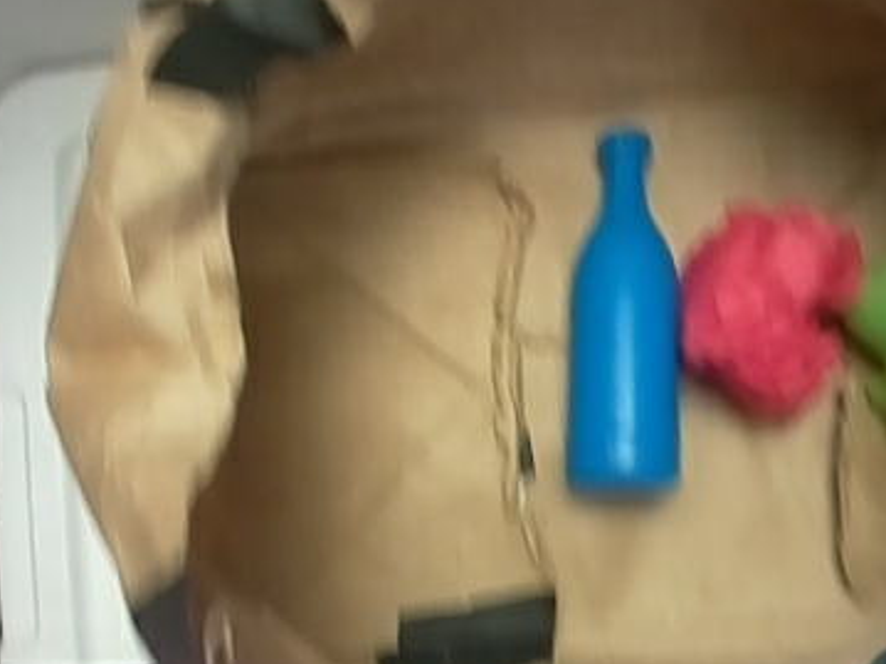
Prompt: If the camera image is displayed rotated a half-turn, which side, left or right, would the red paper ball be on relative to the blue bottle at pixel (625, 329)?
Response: left

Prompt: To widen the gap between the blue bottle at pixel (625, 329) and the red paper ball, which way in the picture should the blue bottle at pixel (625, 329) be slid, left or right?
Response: left

